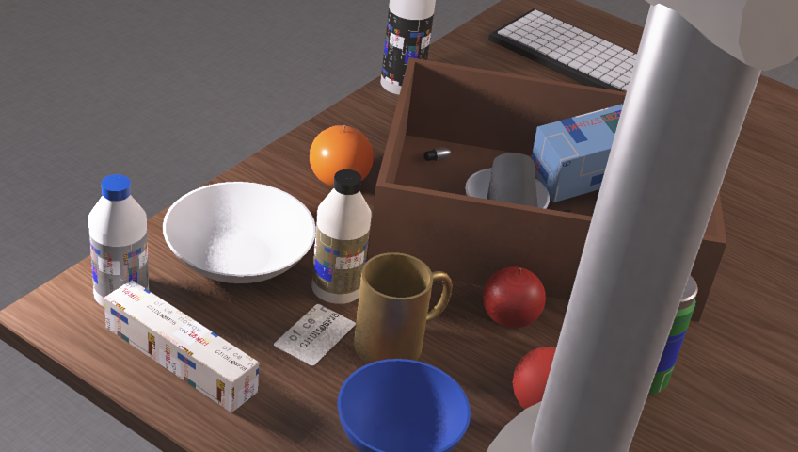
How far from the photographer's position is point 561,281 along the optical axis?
1387 millimetres

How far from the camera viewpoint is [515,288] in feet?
4.309

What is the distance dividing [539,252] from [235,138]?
5.342 feet

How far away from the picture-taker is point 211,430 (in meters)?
1.185

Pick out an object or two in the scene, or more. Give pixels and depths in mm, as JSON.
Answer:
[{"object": "card", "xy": [314, 334], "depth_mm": 1309}]

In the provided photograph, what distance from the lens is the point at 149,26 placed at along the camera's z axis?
3.258 m

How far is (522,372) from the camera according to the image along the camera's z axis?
4.002 ft

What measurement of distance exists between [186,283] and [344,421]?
1.013 ft

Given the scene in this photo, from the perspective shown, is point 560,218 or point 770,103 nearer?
point 560,218

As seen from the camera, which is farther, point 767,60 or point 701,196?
point 701,196

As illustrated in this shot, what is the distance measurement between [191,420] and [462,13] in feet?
8.196

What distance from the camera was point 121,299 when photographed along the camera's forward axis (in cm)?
125.6

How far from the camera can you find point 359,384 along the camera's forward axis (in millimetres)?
1206

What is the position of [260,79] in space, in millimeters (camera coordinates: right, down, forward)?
(-365, -385, 3102)

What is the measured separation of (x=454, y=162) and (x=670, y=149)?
0.874 m

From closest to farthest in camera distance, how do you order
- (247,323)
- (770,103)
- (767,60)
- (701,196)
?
(767,60) < (701,196) < (247,323) < (770,103)

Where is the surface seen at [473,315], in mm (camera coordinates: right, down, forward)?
(87, 104, 1363)

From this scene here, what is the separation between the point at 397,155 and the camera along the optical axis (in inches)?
59.88
